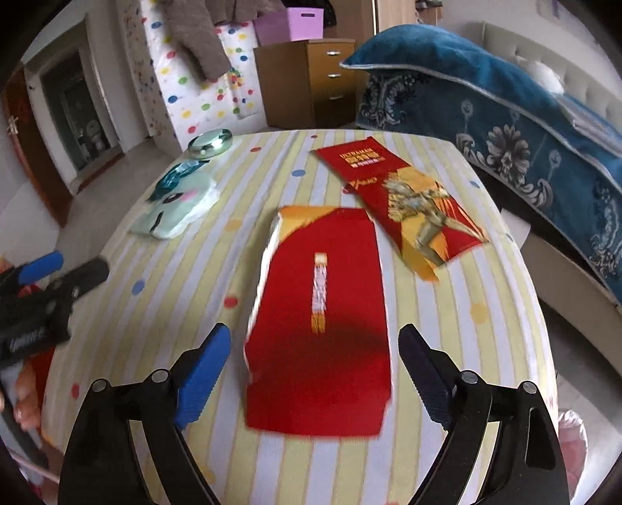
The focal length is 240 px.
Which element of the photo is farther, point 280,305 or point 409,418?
point 280,305

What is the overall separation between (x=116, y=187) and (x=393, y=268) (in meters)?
2.00

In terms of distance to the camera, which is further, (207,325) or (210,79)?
(210,79)

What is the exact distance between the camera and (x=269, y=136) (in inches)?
12.28

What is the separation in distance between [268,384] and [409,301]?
94 mm

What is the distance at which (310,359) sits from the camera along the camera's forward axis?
11.7 centimetres

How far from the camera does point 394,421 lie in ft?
0.32

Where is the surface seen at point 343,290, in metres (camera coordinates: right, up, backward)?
(0.018, -0.015, -0.140)

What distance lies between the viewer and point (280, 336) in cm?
12.5

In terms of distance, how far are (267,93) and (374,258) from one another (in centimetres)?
152.5

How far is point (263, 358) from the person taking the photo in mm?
119

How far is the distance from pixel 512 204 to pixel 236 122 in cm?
145.7

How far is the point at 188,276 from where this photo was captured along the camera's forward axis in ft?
0.54

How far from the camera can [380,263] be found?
0.513ft

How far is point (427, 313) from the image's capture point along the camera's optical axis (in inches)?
5.16

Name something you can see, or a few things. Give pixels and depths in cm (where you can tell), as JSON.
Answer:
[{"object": "blue blanket", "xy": [505, 116]}, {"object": "red wrapper", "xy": [322, 330], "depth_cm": 12.6}]

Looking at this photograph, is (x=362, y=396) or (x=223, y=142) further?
(x=223, y=142)

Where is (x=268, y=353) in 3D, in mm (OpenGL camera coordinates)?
(-24, -48, -120)
